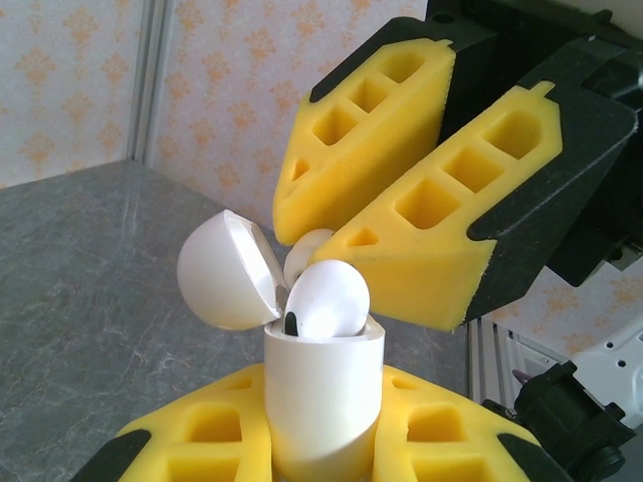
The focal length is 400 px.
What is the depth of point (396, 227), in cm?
8.1
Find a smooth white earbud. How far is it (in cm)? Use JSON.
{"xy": [329, 300], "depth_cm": 6.8}
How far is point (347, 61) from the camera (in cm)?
11.1
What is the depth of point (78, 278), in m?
0.466
